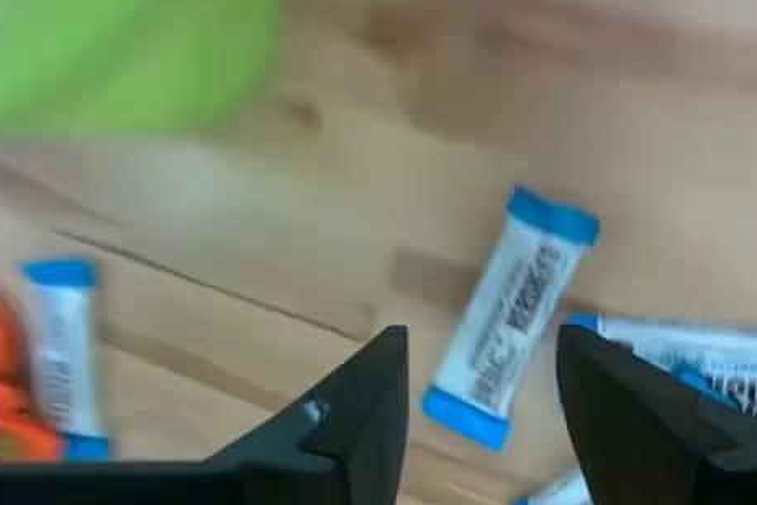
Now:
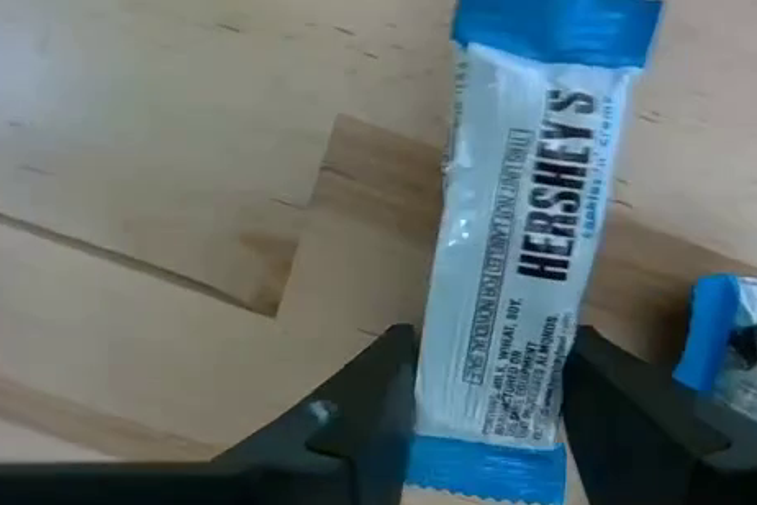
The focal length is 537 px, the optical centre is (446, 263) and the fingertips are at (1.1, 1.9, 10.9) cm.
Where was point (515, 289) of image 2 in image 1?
[501, 330]
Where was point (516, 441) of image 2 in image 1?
[483, 406]
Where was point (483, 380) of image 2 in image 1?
[476, 369]
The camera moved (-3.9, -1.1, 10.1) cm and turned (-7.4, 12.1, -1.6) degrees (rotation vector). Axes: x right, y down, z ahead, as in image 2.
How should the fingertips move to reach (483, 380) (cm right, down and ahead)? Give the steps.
Match in image 1: (476, 369)
Lens distortion: small
Without the rotation = (476, 369) rotated by (7.4, -12.1, 1.6) degrees = (360, 298)
Shift in x = 360 - 483 = -123 px
Pixels from centre = 360 - 446 = -86 px
Depth = (focal length × move right - pixels from centre × move ahead) / shift = (537 × (-3.9) - (-86) × 10.1) / (-123) = (-2094.3 - (-868.6)) / (-123) = -1225.7 / (-123) = 10.0 cm
Right of the camera = (x - centre x) × depth / focal length = (483 - 446) × 10.0 / 537 = 0.7 cm
Down from the camera = (y - centre y) × depth / focal length = (380 - 263) × 10.0 / 537 = 2.2 cm
From the fingertips = (right, down, depth) - fingertips = (0.7, 2.2, 10.0) - (1.1, 1.9, 10.9) = (-0.4, 0.3, -0.9) cm
Between the fingers? yes
